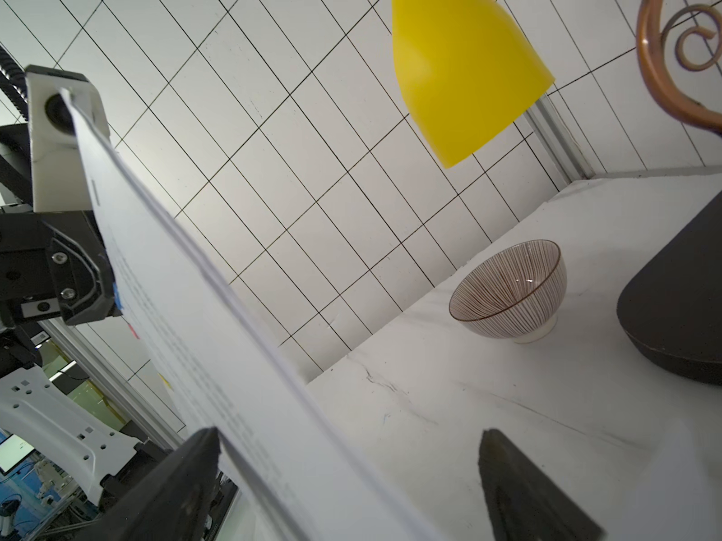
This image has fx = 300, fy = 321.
Which is nearer in depth, the point at 667,174 or the point at 317,282? Return JSON.

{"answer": "point at 667,174"}

Which is nearer in depth, the point at 466,190 or the point at 414,387? Return JSON.

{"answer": "point at 414,387"}

Which is nearer in depth, the point at 334,170 or the point at 533,444? Return JSON.

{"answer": "point at 533,444"}

i need the depth for the point at 6,268
Use cm. Round it. Return JSON.

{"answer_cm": 17}

Measure how far the point at 533,444 and the point at 466,190 are from each other. Use cm. Round it. Return JSON.

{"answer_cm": 46}

Please estimate how far the point at 334,170 lies from the point at 6,268. Use cm. Round it. Return JSON.

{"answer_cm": 49}

